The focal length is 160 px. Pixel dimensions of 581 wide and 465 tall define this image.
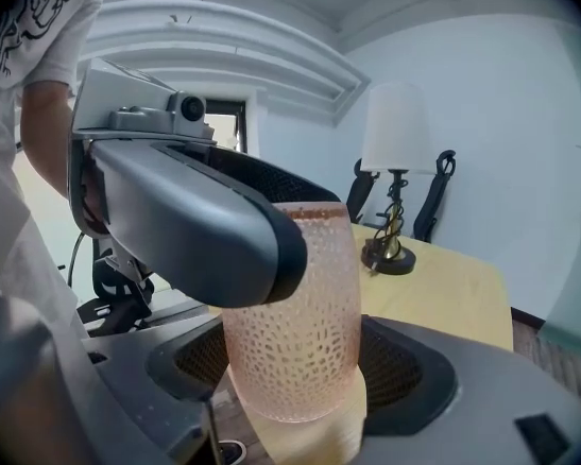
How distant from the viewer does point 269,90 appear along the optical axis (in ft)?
3.996

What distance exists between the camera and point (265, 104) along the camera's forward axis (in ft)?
3.940

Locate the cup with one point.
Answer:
(296,316)

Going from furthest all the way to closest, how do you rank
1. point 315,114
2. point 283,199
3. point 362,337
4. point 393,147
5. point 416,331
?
point 315,114
point 393,147
point 283,199
point 362,337
point 416,331

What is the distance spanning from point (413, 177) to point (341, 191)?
0.821 metres

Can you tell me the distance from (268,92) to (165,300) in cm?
208.4

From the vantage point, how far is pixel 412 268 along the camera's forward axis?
29.6 cm

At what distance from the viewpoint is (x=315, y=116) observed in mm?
1541

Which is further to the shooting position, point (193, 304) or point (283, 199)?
point (193, 304)

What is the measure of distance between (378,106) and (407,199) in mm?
1332

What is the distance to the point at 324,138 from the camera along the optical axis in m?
1.646

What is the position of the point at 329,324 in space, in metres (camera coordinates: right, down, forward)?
(0.017, 0.040, 0.063)

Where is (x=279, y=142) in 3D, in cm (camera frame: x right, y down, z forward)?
(-9.9, -83.1, 138.9)

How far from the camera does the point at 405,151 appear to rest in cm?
22.2

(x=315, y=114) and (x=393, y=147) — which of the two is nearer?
(x=393, y=147)

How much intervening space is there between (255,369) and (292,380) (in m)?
0.018

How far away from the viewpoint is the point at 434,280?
0.839 ft

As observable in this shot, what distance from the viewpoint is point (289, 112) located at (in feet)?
4.508
